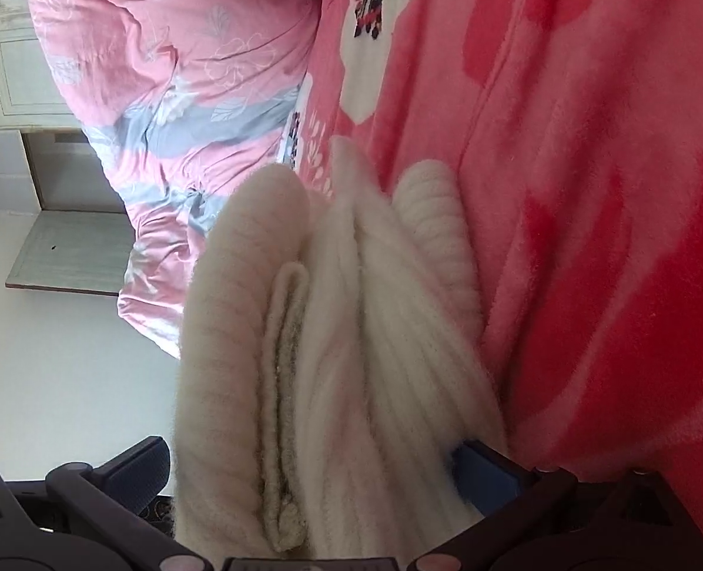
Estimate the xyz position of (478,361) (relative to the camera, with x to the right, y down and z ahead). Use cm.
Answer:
(3.5, 2.0, 11.6)

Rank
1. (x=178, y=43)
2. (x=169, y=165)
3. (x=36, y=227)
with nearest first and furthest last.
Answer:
(x=178, y=43)
(x=169, y=165)
(x=36, y=227)

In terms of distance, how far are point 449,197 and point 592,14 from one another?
0.266 ft

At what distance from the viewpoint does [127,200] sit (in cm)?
104.8

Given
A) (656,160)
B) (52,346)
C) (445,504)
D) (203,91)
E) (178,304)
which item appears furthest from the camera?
(52,346)

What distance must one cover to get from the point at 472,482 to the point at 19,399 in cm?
269.2

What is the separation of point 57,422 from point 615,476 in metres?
2.612

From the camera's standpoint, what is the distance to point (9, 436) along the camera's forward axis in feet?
5.827

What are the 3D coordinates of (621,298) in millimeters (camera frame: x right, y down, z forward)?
(65, 1, 91)

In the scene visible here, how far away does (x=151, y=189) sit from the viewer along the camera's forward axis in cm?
96.8

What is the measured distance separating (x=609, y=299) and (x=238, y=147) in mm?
720

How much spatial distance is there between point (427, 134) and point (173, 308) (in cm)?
85.2

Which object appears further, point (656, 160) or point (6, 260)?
point (6, 260)

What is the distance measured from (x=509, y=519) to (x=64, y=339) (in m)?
2.785

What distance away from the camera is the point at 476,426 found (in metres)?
0.112

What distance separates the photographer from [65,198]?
2.806m

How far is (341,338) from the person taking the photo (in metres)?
0.121

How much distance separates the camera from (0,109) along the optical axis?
188.4cm

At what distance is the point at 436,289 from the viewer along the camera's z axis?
124 mm

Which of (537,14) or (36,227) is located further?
(36,227)

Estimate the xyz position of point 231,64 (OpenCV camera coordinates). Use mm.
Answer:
(-164, -324, 561)

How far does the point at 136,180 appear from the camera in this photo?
0.904 meters

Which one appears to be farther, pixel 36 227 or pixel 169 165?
pixel 36 227
